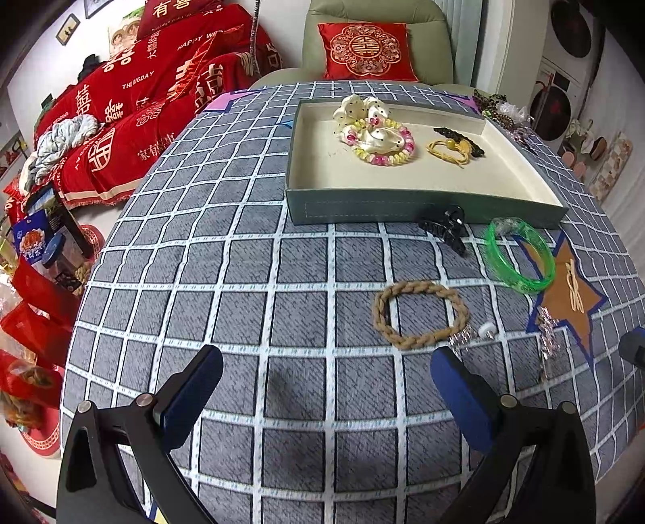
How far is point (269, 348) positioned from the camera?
0.14 m

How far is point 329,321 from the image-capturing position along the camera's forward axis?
0.15m

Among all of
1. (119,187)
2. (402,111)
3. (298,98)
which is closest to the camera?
(402,111)

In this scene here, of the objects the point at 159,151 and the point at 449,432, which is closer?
the point at 449,432

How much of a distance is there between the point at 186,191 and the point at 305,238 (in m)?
0.16

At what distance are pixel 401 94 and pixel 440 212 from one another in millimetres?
375

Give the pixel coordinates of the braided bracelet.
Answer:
(419, 315)

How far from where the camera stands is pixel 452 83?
87.4cm

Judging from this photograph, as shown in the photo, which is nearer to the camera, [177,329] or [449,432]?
[449,432]

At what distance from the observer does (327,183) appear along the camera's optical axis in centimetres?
21.5

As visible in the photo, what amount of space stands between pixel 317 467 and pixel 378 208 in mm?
175

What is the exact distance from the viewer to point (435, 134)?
0.28 m

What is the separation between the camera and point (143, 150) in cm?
83.3

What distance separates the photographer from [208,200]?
8.43 inches

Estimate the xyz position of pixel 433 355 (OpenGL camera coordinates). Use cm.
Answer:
(5.1, -3.7, -10.5)

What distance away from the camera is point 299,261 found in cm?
17.3

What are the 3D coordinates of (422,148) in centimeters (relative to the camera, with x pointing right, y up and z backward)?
(11.5, 15.1, -25.2)

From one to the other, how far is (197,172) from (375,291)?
0.799 ft
